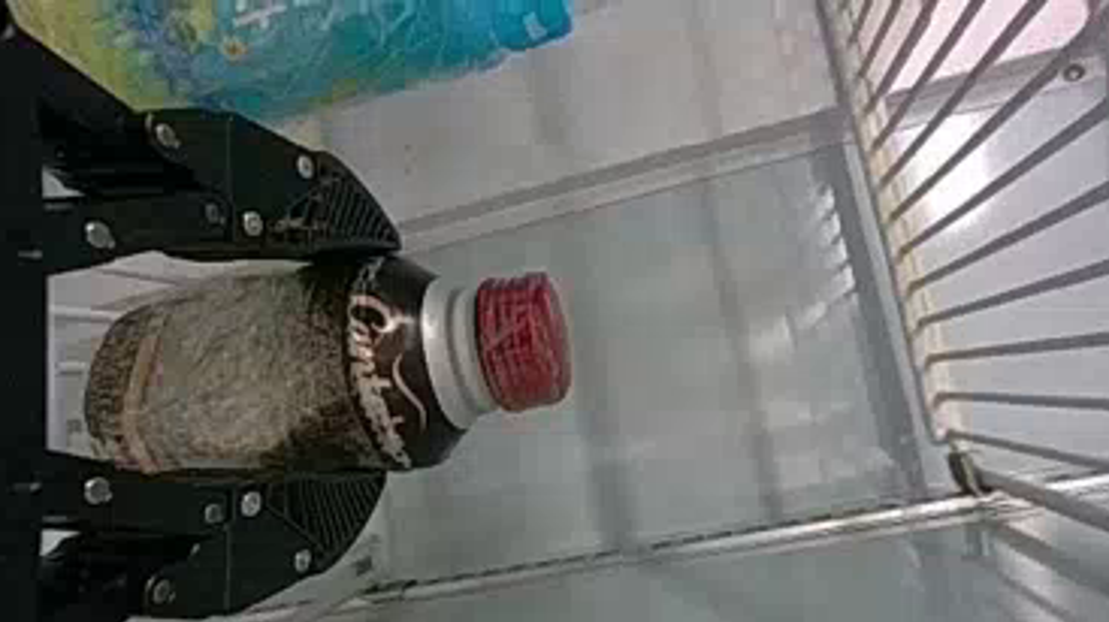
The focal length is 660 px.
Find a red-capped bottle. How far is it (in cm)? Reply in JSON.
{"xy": [506, 342], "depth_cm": 18.0}
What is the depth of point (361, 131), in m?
0.362
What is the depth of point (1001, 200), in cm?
31.3
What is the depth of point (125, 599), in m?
0.107
